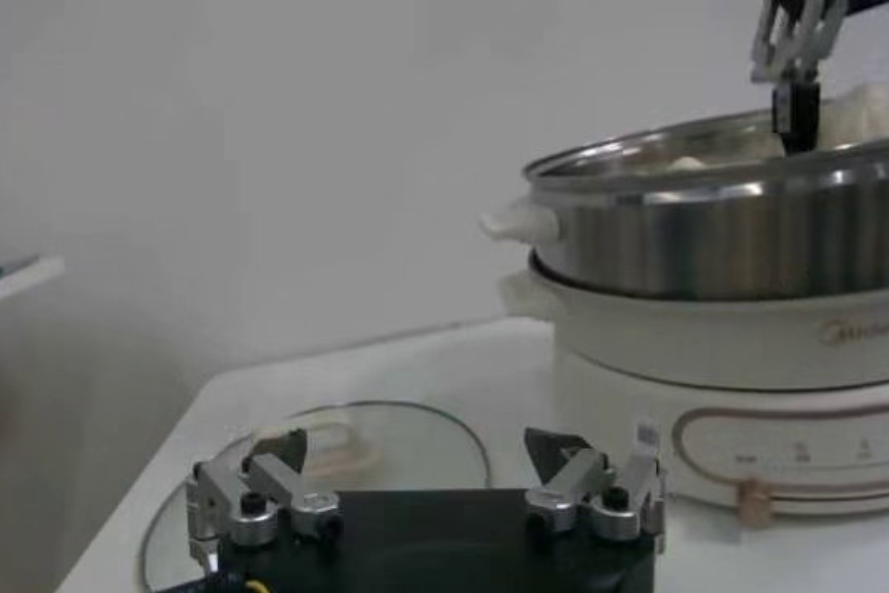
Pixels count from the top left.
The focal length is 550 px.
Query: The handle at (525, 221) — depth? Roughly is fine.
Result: Its depth is about 37 cm.
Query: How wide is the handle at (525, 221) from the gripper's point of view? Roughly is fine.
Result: Something like 5 cm.
